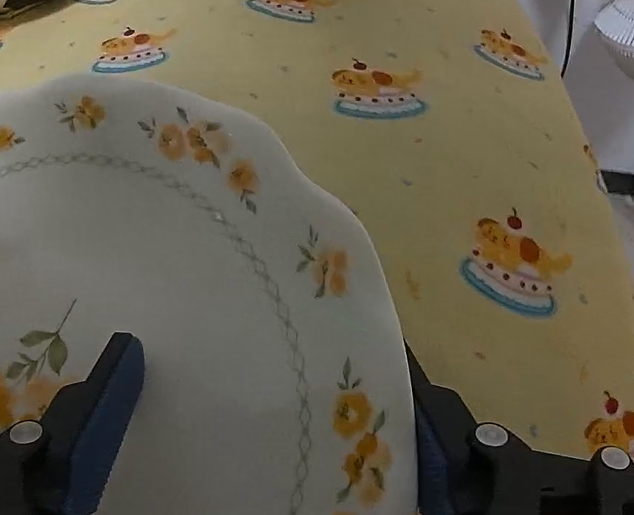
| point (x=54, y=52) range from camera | 7.3 in |
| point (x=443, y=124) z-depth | 6.7 in |
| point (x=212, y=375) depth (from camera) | 4.5 in |
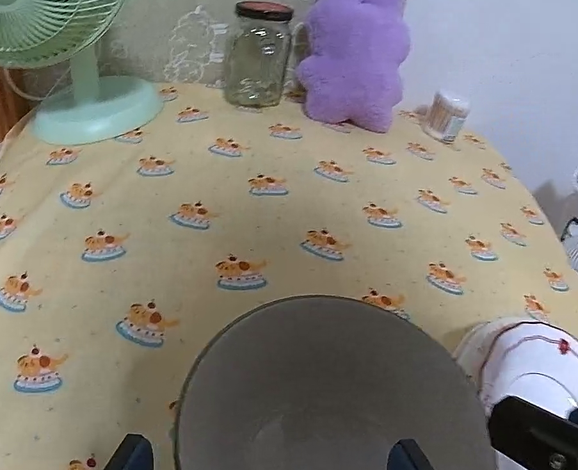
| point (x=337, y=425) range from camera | 6.0 in |
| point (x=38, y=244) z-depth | 11.3 in |
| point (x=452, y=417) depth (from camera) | 5.6 in |
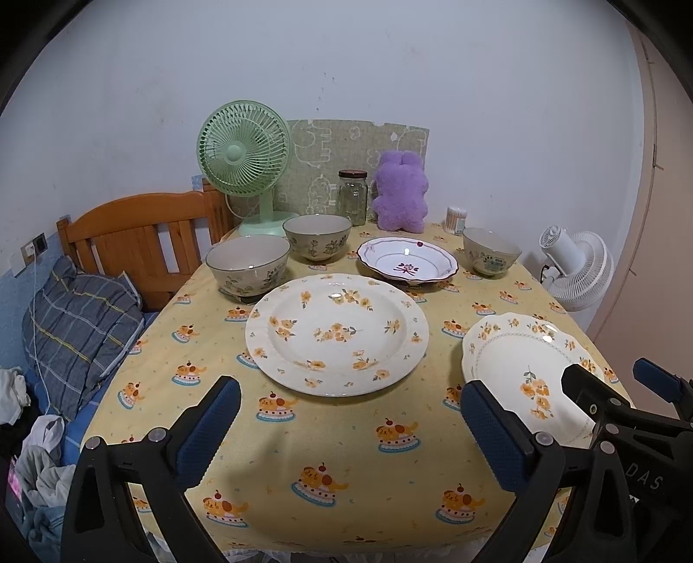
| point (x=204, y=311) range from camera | 13.8 in |
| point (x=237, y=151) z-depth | 16.8 in |
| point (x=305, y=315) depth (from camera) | 13.3 in |
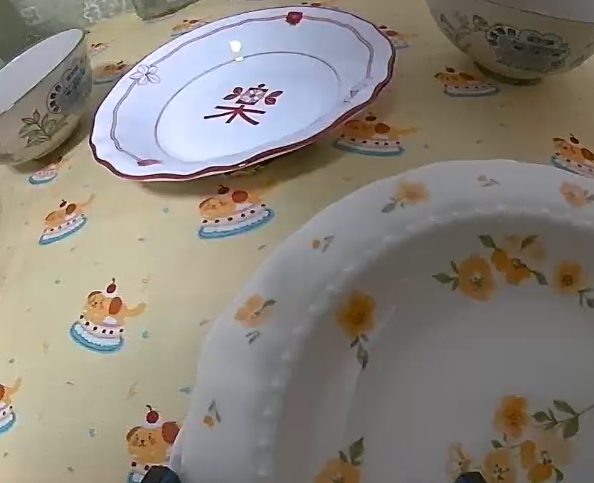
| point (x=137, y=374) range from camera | 6.8 in |
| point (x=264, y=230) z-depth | 8.0 in |
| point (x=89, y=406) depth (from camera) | 6.6 in |
